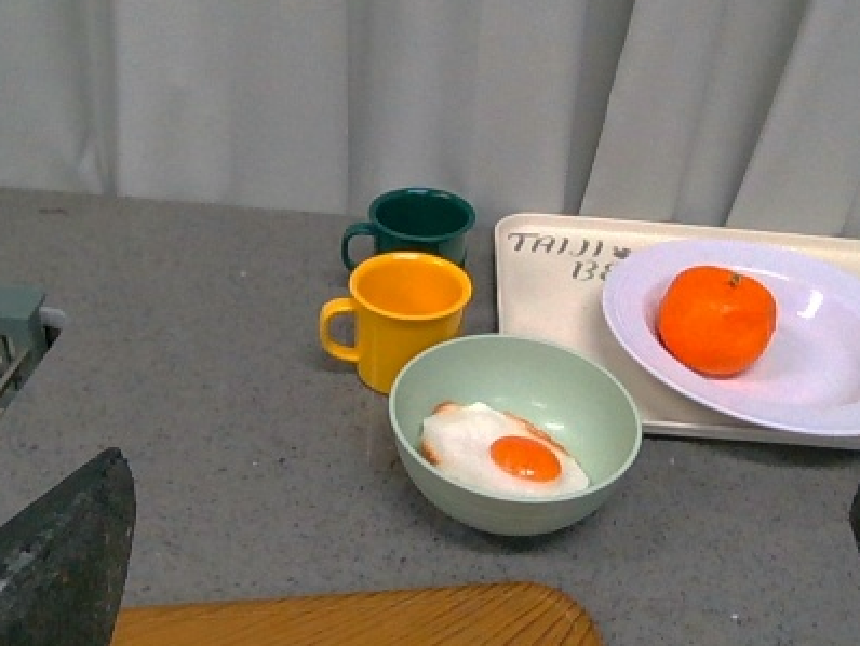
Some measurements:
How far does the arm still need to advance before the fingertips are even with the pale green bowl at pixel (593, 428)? 12.5 in
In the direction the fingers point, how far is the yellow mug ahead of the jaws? 14.7 in
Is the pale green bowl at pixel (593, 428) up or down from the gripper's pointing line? down
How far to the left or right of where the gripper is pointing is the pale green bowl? right 3.8 in
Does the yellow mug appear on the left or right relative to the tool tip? left
